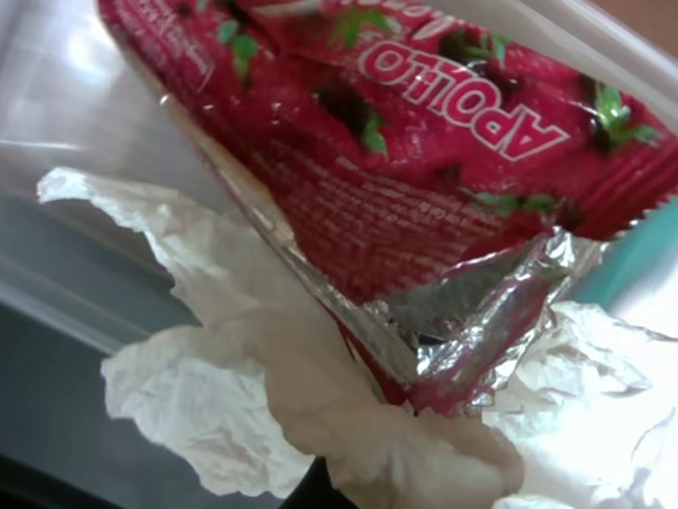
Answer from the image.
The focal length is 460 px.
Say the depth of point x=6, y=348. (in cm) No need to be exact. roughly 28 cm
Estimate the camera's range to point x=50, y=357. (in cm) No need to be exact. roughly 28 cm
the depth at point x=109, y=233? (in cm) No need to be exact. roughly 27 cm
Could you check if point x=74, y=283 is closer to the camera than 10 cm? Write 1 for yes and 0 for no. 0
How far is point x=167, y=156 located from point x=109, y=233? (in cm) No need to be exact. roughly 5 cm
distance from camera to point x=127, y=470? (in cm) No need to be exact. roughly 29 cm
